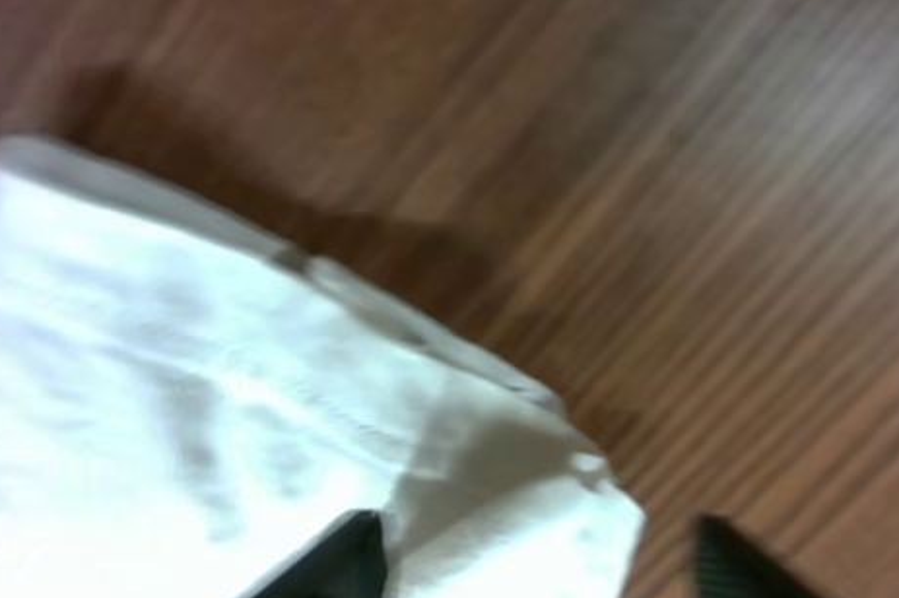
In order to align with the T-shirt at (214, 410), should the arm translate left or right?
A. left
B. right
A. left
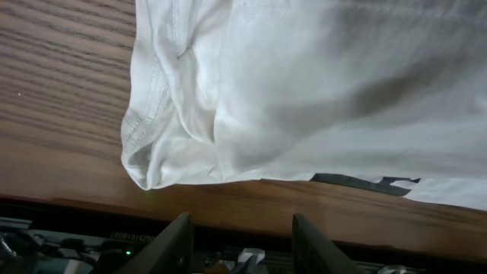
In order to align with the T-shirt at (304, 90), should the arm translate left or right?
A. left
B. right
B. right
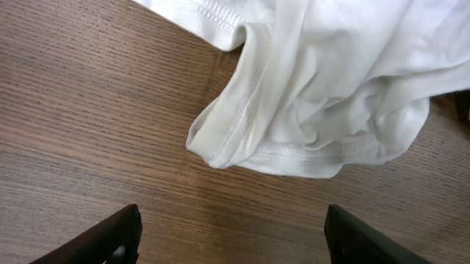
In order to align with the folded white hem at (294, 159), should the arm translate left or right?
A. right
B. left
A. right
